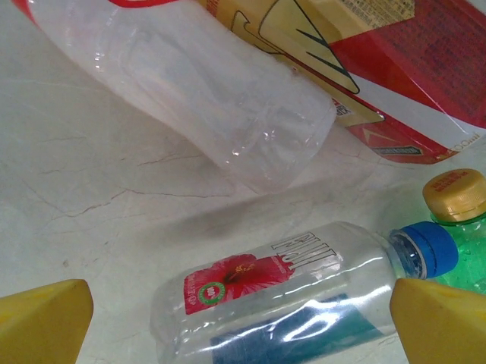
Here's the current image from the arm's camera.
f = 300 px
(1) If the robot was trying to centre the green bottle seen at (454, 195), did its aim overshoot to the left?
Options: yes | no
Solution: yes
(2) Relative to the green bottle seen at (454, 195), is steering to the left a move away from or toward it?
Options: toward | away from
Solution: away from
